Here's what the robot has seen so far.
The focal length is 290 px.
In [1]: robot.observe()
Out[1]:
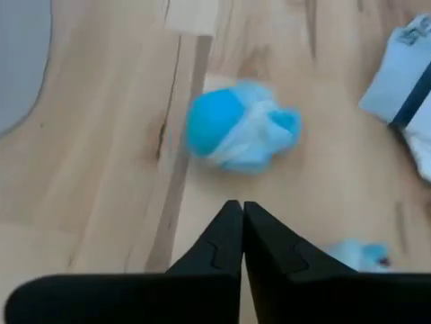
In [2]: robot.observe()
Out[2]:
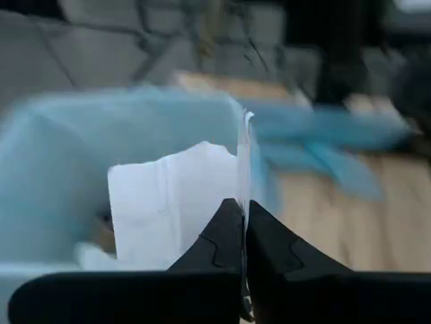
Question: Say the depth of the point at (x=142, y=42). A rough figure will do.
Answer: 266 centimetres.

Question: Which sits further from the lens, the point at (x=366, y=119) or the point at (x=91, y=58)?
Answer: The point at (x=91, y=58).

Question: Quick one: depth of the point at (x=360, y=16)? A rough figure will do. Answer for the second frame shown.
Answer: 46 centimetres.

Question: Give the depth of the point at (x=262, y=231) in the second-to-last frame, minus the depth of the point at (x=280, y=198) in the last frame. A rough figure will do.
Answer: -46 centimetres.

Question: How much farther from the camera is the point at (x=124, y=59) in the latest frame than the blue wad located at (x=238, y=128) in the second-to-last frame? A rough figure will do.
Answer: 236 centimetres.

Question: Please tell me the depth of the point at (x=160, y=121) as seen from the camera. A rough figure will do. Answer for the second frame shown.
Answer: 30 centimetres.

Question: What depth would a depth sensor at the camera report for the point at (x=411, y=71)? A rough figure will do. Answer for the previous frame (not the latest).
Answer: 17 centimetres.

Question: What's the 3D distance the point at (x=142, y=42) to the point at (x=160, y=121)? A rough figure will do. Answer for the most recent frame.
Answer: 265 centimetres.

